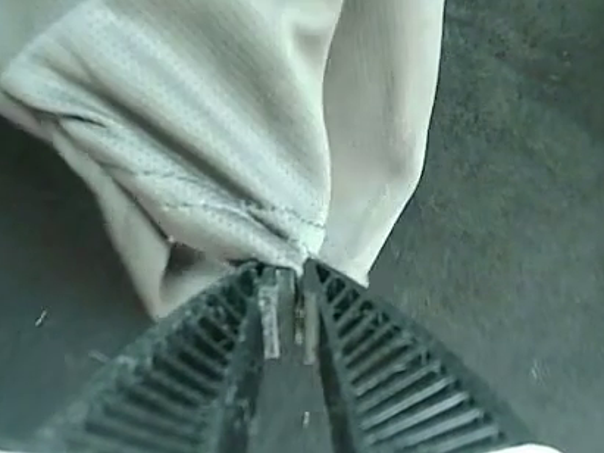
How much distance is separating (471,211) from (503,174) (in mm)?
15

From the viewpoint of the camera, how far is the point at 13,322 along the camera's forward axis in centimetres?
19.6

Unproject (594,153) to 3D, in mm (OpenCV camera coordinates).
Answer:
(88, -22, 199)

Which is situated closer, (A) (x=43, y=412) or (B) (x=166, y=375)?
(B) (x=166, y=375)

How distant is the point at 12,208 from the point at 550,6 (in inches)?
6.37

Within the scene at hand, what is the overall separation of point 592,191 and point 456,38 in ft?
0.211

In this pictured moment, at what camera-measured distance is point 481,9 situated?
0.184 metres

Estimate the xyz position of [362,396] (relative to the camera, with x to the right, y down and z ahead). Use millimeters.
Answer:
(9, 24, 97)

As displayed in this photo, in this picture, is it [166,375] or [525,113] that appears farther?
[525,113]

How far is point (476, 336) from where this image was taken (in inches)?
8.31

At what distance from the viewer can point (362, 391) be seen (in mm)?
98

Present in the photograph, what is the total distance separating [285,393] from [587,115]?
12.3cm

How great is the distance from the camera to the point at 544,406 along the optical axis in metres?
0.221

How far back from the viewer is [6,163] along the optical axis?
0.603ft

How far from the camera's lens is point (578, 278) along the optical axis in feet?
0.688

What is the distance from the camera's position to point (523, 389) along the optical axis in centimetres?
21.8

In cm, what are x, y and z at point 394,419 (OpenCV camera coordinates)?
(1.3, 2.6, 9.3)

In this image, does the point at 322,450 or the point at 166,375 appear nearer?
the point at 166,375

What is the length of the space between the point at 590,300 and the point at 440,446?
0.472 ft

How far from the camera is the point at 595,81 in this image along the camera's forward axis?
19.3 centimetres

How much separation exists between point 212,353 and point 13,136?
0.359 feet
